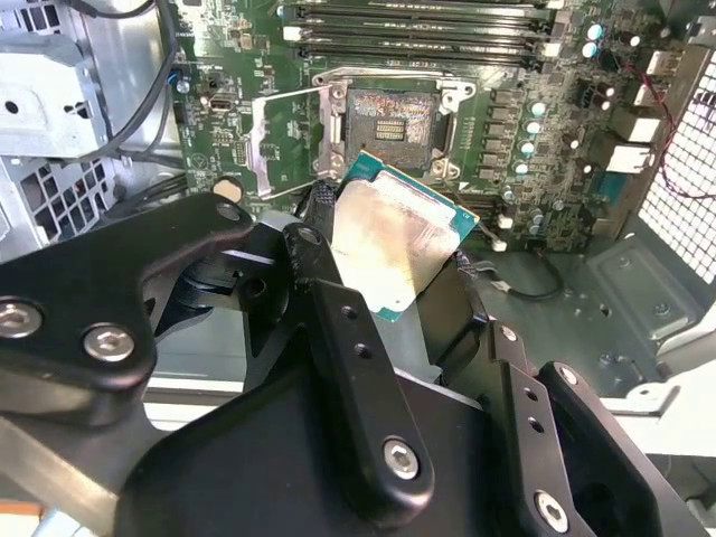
Compare the depth of the chip at x=392, y=246 and the socket at x=389, y=123; which is closer to the camera?
1: the socket
2: the chip
2
How far into the scene is the spot at x=284, y=462, counting from the camera?
1: 135 mm
2: 62 mm
2
depth of the spot at x=131, y=364
1: 61 mm
2: 127 mm
3: 43 mm
4: 88 mm
1
What's the camera's distance to the spot at x=712, y=331?
1: 470 mm
2: 2223 mm
3: 1022 mm
4: 216 mm
4
